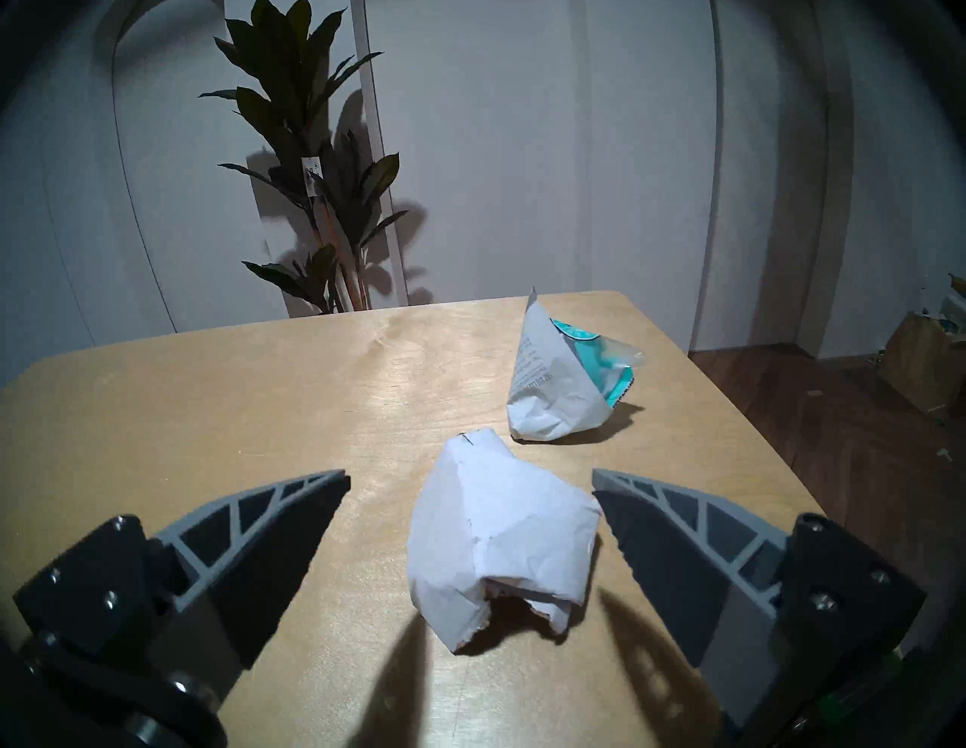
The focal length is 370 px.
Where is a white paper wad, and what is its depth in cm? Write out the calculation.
Position in the image: (555, 401)
Edges: (522, 439), (585, 331)
Size in the image = sqrt((585 - 522)**2 + (439 - 331)**2) = 125 px
Physical size ~ 8.7 cm
Distance from the camera = focal length * physical size / size in the image = 370 * 8.7 / 125 = 25.8 cm
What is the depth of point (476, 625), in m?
0.14
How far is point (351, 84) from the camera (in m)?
1.13
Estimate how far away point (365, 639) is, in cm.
15.4
